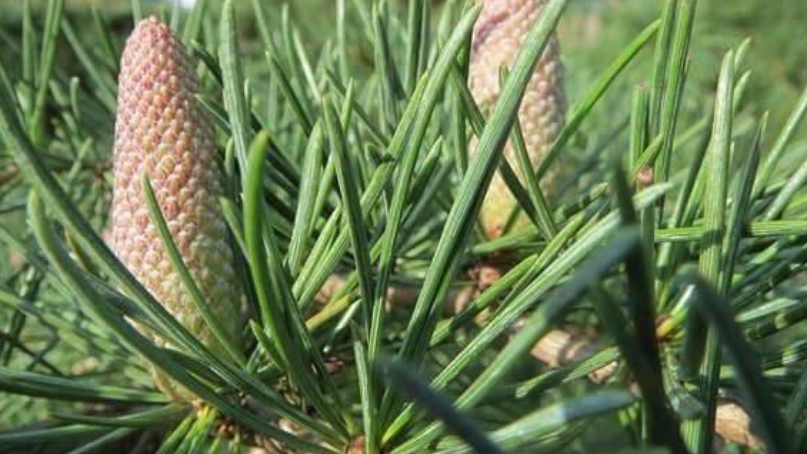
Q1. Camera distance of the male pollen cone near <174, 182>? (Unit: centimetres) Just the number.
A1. 12.2

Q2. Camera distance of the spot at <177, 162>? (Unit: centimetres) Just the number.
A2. 12.2

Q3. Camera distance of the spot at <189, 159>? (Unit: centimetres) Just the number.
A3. 12.2

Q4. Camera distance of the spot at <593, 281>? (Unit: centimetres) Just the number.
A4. 8.0

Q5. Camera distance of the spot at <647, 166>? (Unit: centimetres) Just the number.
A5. 12.3

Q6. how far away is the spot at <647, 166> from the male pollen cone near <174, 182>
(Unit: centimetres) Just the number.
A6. 4.9

